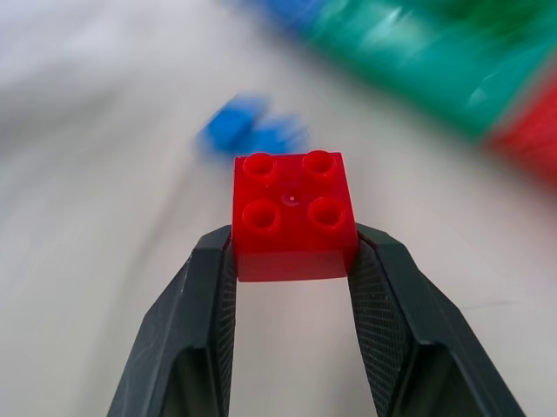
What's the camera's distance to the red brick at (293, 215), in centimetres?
I'd estimate 8.6 cm.
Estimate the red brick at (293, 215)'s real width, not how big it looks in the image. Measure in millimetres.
Maybe 30 mm.
